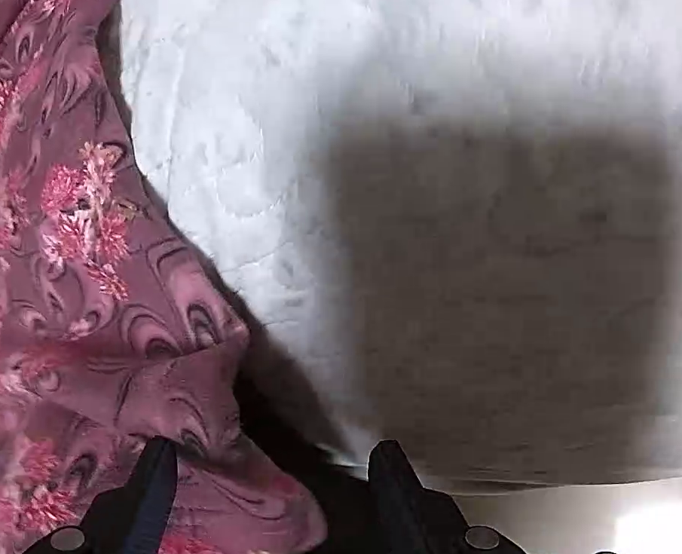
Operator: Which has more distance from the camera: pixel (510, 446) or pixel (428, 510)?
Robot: Pixel (510, 446) is the farther one.
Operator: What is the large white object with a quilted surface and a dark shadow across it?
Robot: It appears to be a mattress or bed.
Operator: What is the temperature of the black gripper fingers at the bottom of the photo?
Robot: Cannot be determined.
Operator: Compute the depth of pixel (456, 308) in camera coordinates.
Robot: About 10.6 centimetres from the camera.
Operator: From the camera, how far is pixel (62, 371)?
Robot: 14.1 centimetres, roughly.
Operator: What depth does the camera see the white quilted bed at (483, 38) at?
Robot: 8.7 centimetres or so.
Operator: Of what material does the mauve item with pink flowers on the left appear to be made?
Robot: Fabric.
